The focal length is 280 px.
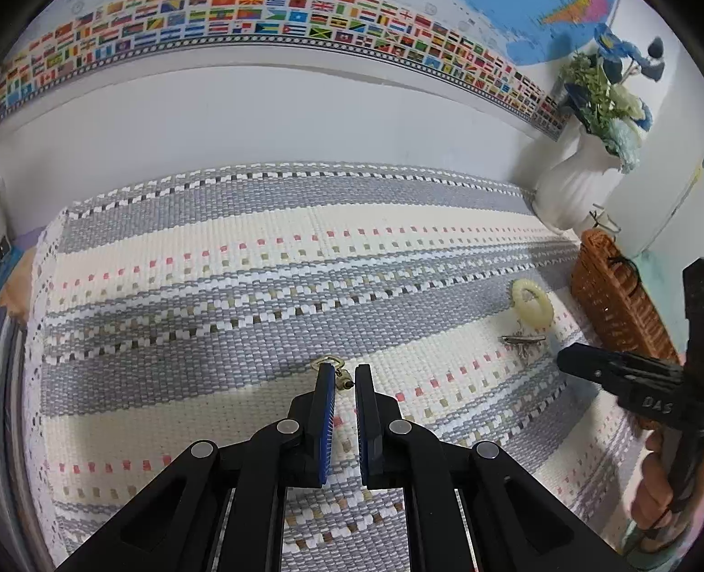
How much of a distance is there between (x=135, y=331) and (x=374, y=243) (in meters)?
0.178

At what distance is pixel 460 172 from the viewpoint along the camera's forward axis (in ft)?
1.088

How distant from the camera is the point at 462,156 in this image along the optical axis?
12.33 inches

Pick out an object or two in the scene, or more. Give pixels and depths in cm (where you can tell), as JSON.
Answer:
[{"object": "small gold earring", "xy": [341, 373]}, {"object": "striped mat", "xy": [216, 269], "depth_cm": 16.3}]

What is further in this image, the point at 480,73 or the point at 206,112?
the point at 480,73

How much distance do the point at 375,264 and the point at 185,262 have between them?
5.21 inches

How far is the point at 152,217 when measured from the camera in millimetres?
168

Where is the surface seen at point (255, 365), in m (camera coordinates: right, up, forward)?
(-0.051, -0.042, 0.138)

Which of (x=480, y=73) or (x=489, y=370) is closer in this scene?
(x=489, y=370)

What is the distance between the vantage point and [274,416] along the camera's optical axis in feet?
0.409

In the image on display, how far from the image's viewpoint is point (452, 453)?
66mm

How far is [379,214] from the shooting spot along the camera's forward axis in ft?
0.769

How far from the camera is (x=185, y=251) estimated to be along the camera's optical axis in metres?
0.164

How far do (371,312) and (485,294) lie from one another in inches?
4.27

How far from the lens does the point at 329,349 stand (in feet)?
0.509

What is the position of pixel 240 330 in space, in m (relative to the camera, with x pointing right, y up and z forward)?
(-0.063, -0.025, 0.148)

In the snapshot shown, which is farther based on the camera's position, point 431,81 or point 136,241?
point 431,81

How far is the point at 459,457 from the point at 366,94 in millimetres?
268
